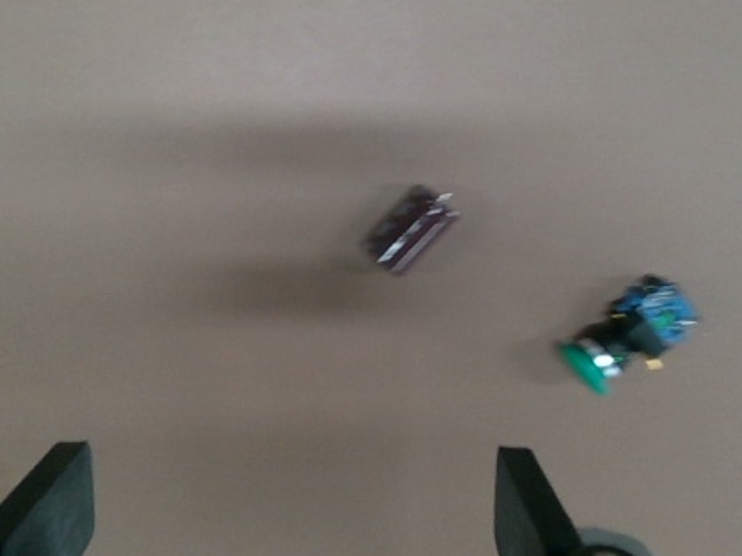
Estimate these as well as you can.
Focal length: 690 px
What is the forward (approach-axis) distance from the jaw tips to the green-capped switch seen at (629, 334)?
(A) 0.25 m
(B) 0.37 m
A
How far do I shift left or right to line up with the green-capped switch seen at (629, 334)?
(A) 0.19 m to the left
(B) 0.19 m to the right
B
